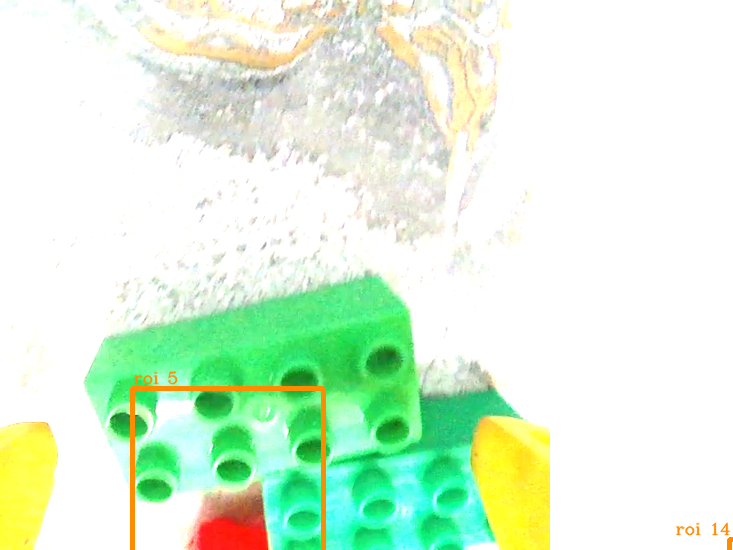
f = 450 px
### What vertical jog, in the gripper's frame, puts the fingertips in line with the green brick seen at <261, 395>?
up 1.3 cm

